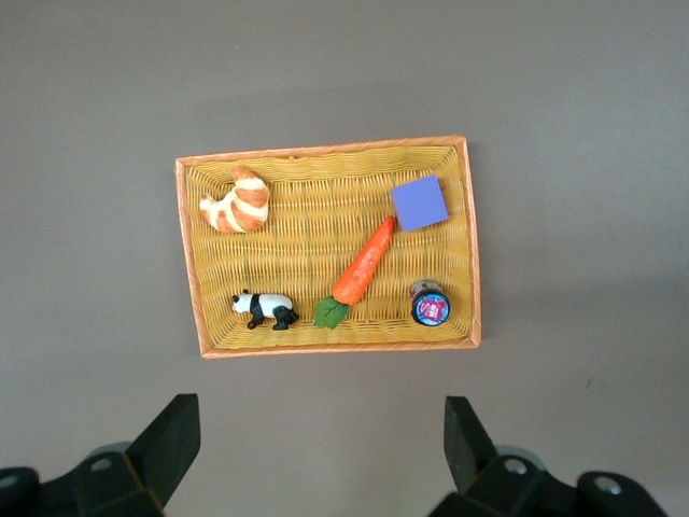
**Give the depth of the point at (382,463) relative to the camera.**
Approx. 66.5 centimetres

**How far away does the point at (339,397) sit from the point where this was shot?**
Approx. 65.7 centimetres

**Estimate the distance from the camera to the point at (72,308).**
Approx. 67.4 centimetres

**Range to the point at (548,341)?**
Approx. 62.5 centimetres

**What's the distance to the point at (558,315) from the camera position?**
Approx. 61.9 centimetres

